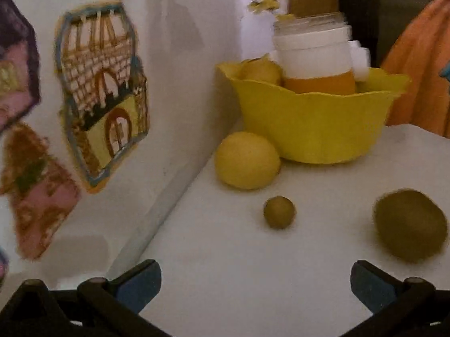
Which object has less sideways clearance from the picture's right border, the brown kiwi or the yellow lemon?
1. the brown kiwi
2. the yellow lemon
1
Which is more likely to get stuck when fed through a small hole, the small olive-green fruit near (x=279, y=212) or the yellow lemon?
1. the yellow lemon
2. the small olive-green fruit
1
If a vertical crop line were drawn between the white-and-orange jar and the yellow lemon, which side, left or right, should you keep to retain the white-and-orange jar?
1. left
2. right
2
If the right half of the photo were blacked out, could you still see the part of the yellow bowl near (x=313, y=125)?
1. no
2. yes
1
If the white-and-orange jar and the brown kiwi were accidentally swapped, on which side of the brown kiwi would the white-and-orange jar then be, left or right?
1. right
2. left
1
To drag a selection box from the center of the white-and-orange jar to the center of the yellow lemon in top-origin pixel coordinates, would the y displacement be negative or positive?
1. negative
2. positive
2
